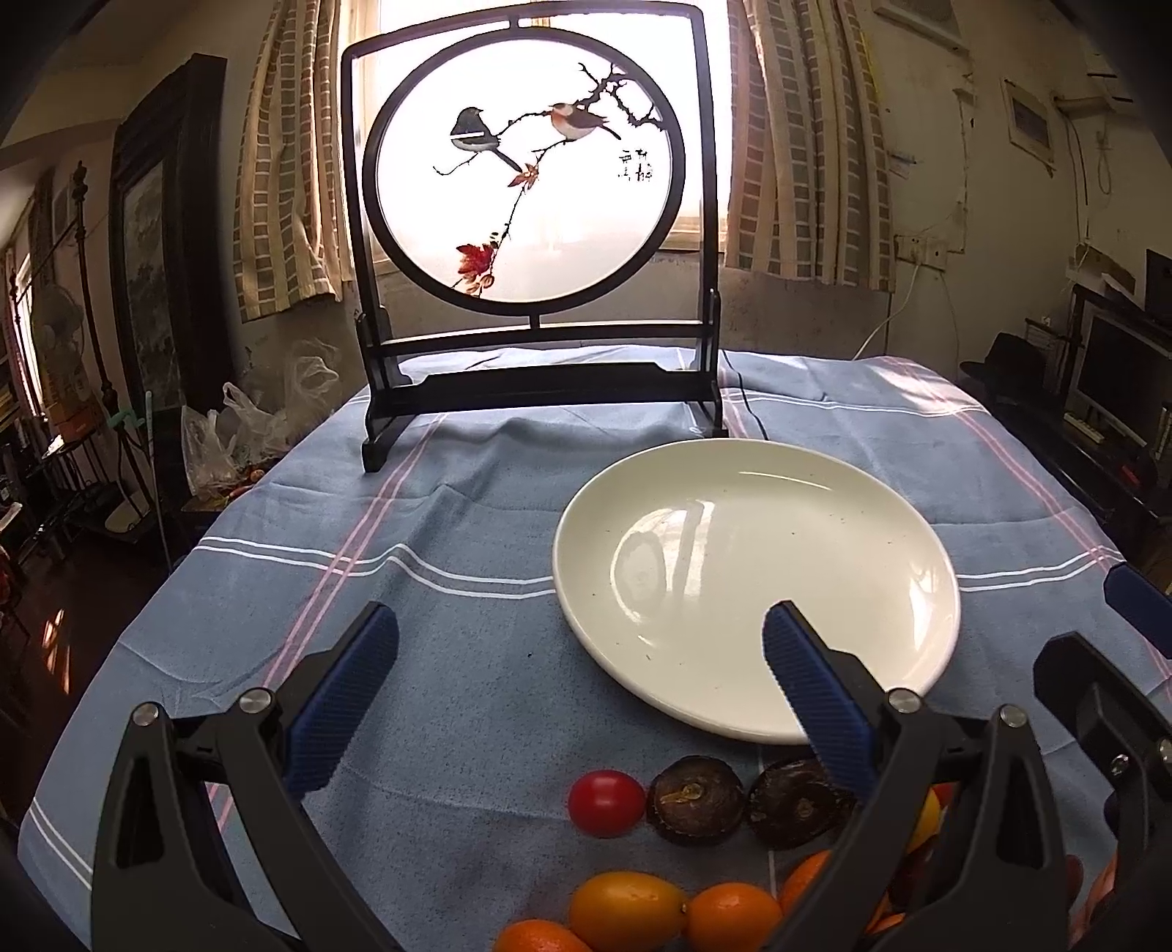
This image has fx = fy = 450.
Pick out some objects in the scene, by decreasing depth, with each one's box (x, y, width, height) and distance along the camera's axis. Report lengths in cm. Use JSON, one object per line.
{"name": "clear plastic bag", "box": [223, 341, 116, 131], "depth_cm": 97.3}
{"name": "clear plastic bag", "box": [181, 405, 59, 93], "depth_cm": 86.4}
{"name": "round black framed screen", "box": [363, 27, 322, 289], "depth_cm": 33.4}
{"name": "white plate", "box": [553, 439, 407, 304], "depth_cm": 27.5}
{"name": "red cherry tomato", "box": [568, 770, 77, 68], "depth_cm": 13.9}
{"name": "dried brown mushroom", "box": [647, 756, 98, 90], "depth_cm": 13.8}
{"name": "dried brown mushroom", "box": [747, 758, 108, 91], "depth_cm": 12.8}

